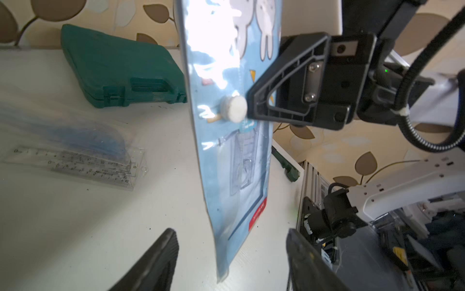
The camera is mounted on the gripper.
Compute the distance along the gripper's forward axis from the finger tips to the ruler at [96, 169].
6.5 inches
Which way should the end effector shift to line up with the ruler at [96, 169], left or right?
left
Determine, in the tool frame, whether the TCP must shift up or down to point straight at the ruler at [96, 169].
down
